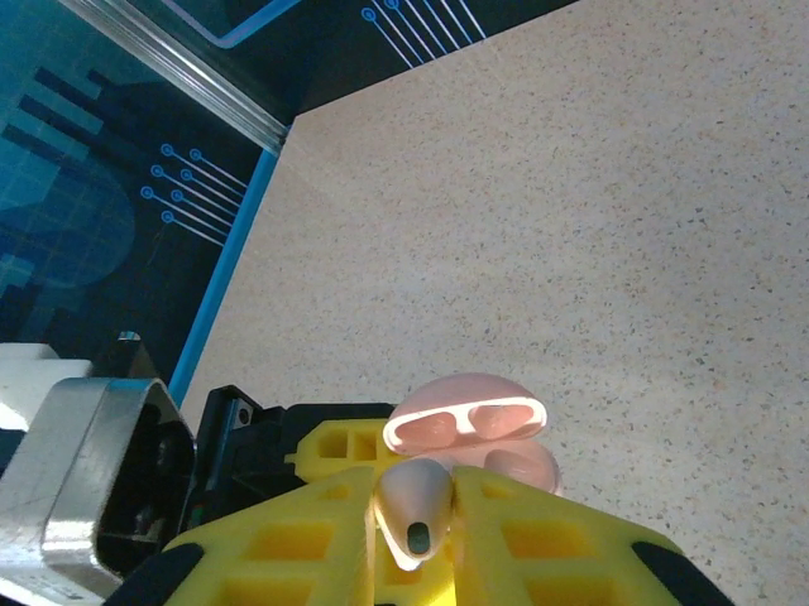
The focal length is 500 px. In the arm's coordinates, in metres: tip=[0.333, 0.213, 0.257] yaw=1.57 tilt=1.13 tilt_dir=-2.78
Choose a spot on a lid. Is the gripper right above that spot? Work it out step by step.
Lid: at (470, 409)
Going straight down, the gripper lands at: (698, 563)
Offset right in the picture ≈ -0.009 m
Offset up in the picture ≈ 0.029 m
Picture right, in the arm's axes = (cos(yaw), sin(yaw)) = (cos(1.57), sin(1.57)) = (0.001, 1.000)
Picture up, in the arm's axes = (-sin(yaw), cos(yaw)) = (-1.000, 0.001)
Move = offset right * picture right + offset up * picture up = -0.009 * (0.001, 1.000) + 0.029 * (-1.000, 0.001) = (-0.029, -0.009) m
New position = tip + move = (0.333, 0.213) + (-0.029, -0.009) = (0.304, 0.204) m
Distance to move = sqrt((-0.029)^2 + (-0.009)^2) = 0.030 m
Lined up (within 0.02 m)? 0.030 >= 0.02, so no
